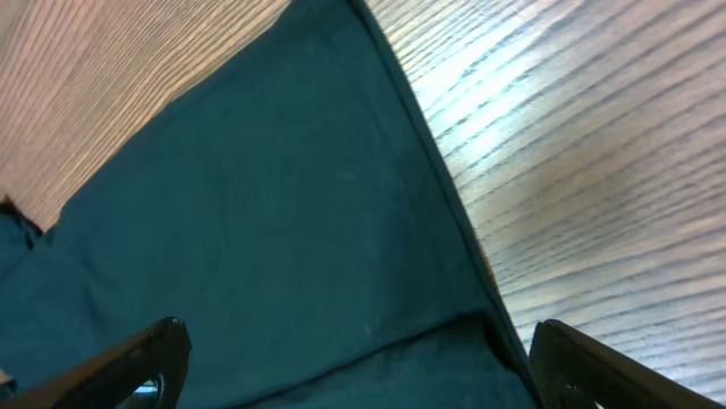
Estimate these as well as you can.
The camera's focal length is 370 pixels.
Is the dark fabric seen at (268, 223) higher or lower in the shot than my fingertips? higher
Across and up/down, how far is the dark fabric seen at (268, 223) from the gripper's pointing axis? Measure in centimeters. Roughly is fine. left 6 cm, down 5 cm
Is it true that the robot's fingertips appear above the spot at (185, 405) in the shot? yes
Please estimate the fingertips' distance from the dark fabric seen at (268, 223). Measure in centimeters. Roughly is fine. 17 cm
